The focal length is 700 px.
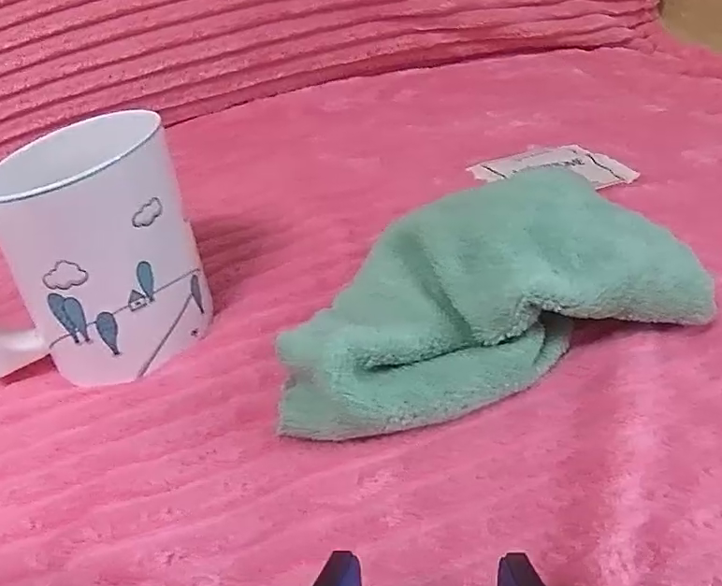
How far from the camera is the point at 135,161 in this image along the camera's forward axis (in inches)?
10.09

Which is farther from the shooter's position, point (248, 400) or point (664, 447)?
point (248, 400)

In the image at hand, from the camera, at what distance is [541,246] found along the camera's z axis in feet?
0.835

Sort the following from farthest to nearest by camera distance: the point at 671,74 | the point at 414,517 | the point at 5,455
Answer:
the point at 671,74
the point at 5,455
the point at 414,517

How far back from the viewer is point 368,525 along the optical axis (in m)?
0.212

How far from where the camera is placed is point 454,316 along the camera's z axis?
253 mm

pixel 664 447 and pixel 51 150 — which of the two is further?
pixel 51 150

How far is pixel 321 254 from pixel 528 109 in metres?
0.230

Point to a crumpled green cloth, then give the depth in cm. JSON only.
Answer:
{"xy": [493, 313], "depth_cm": 24.6}

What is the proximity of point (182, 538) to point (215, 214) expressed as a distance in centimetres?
22.7

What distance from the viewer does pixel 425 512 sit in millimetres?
214

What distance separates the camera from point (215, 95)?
551mm

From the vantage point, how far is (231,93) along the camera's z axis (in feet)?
1.825

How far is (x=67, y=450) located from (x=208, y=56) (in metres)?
0.369

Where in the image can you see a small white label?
[570,158]

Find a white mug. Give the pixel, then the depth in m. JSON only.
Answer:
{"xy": [95, 257], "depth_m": 0.258}

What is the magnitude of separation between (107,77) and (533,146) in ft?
1.065

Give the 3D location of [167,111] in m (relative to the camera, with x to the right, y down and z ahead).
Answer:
(-0.157, -0.150, 0.543)

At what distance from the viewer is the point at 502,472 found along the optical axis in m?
0.222

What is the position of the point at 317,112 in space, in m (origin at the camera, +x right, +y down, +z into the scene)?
(-0.035, -0.139, 0.526)
